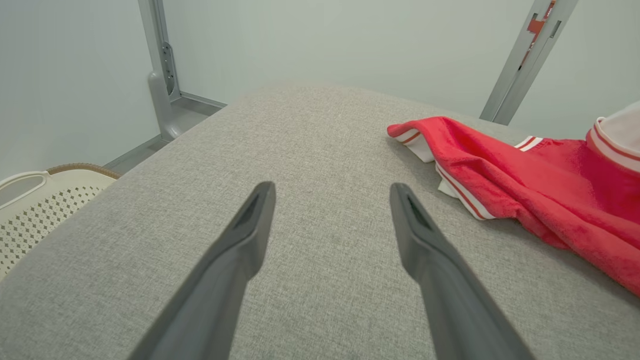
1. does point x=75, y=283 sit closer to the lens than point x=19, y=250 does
yes
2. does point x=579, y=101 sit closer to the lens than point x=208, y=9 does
yes
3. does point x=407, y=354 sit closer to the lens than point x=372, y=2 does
yes
